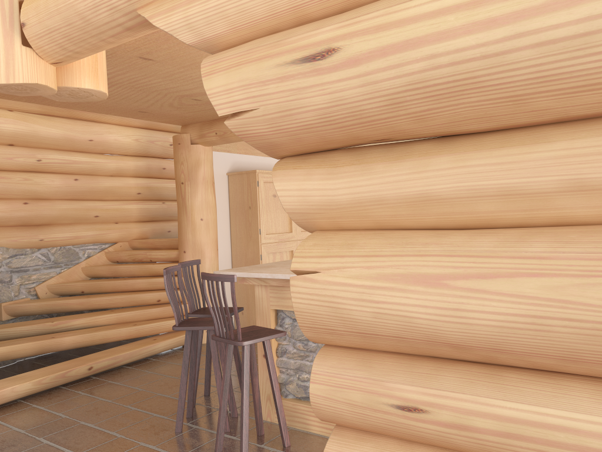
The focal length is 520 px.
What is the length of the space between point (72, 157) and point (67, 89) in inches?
153

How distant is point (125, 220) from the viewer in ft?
26.0

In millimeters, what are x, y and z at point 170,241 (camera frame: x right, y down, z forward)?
(-1906, 227, 7597)

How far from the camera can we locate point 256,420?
405 centimetres

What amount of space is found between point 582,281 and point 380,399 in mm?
779

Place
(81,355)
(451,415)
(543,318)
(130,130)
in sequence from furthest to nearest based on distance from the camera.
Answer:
(130,130) → (81,355) → (451,415) → (543,318)

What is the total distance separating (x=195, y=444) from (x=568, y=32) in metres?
3.69

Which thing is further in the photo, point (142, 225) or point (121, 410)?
point (142, 225)

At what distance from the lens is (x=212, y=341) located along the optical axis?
4.21 metres

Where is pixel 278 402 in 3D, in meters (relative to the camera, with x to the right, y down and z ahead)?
(-0.16, 1.30, 3.83)

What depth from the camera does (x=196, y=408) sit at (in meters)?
4.71

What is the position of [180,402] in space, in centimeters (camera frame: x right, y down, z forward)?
(-97, 143, 421)

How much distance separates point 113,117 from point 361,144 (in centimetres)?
653

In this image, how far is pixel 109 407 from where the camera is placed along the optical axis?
484 cm

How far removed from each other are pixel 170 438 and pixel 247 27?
323 cm

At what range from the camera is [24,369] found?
6259 mm

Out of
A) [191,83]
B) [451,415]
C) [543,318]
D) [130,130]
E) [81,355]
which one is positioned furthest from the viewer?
[130,130]

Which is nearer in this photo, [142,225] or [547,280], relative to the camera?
[547,280]

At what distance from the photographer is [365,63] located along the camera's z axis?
68.5 inches

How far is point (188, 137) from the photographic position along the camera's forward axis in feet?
23.6

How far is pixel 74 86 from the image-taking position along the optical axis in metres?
3.56

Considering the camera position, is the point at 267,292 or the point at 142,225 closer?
the point at 267,292

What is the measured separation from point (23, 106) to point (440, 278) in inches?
262
